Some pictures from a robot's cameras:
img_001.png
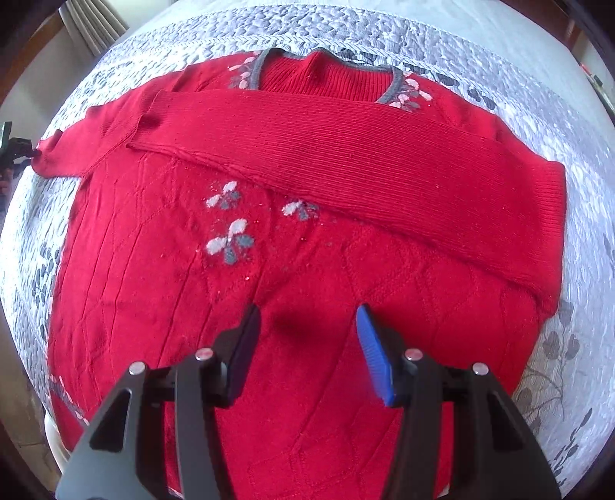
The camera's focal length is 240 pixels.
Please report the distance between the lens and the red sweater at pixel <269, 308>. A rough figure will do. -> 134 millimetres
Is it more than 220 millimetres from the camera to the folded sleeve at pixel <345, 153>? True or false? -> False
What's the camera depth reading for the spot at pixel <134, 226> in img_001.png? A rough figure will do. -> 155 millimetres
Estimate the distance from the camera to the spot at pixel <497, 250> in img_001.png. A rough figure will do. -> 122 millimetres
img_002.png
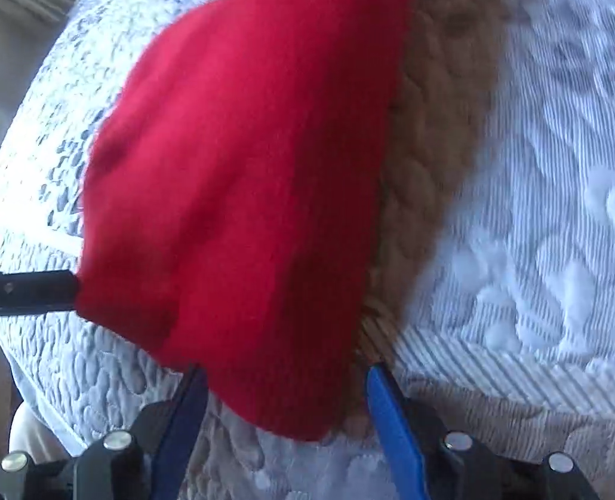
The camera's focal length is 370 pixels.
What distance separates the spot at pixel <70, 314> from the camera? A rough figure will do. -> 257 millimetres
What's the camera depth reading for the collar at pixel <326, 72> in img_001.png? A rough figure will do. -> 184 millimetres
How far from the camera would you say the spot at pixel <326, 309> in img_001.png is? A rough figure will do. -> 131 millimetres
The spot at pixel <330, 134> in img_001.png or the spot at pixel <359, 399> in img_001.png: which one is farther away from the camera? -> The spot at pixel <330, 134> in img_001.png
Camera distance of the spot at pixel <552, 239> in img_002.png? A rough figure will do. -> 127 millimetres
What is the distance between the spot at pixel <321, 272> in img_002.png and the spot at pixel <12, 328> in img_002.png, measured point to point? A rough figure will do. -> 399 millimetres
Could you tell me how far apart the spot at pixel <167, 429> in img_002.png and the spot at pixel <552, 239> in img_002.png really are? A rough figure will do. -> 153 millimetres
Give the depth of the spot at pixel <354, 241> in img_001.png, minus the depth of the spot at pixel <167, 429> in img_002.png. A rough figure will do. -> 60 millimetres
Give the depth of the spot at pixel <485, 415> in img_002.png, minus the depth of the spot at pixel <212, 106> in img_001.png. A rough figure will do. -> -58 millimetres
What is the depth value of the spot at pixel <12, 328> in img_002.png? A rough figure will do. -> 322 millimetres
